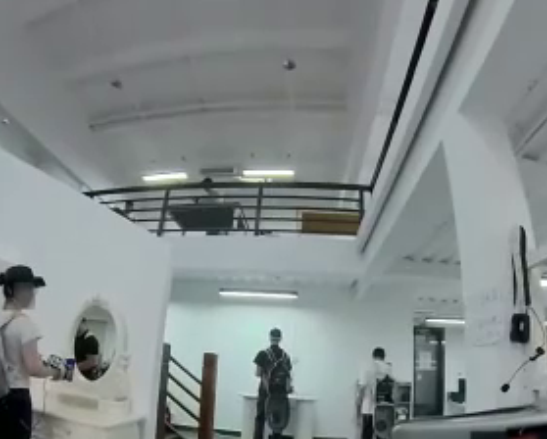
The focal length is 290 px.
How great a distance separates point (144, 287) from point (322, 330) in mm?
3211

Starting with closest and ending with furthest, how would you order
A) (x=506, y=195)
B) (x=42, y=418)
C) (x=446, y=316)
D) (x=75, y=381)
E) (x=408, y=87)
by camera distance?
(x=506, y=195) → (x=42, y=418) → (x=75, y=381) → (x=408, y=87) → (x=446, y=316)

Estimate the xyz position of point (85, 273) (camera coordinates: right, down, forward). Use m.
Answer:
(-1.523, 0.350, 2.187)

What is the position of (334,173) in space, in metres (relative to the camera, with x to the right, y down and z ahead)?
(1.552, -1.229, 7.869)

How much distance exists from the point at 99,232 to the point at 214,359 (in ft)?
6.45

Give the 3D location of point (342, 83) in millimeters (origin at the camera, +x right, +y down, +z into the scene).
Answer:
(1223, -2598, 5605)

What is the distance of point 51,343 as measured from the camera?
1904 millimetres

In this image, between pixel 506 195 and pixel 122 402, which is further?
pixel 122 402

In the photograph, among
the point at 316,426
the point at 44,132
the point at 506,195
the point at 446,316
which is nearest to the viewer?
the point at 506,195

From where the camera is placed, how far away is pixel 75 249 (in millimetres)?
2291

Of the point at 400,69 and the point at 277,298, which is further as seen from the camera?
the point at 277,298

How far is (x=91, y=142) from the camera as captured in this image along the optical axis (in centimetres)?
628.7

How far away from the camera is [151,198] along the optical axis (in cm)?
457.7

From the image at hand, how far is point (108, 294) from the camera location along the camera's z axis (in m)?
2.10

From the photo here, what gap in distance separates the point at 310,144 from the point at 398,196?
198.18 inches

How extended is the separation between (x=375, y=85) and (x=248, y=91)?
252.9cm

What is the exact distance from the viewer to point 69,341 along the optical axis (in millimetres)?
1927

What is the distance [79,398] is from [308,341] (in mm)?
3484

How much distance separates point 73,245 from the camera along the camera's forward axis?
230.9 centimetres

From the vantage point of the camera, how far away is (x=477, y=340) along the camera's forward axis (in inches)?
36.48

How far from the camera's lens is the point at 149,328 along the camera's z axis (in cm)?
198.4

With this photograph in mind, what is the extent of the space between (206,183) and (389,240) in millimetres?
2855

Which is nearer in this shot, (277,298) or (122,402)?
(122,402)
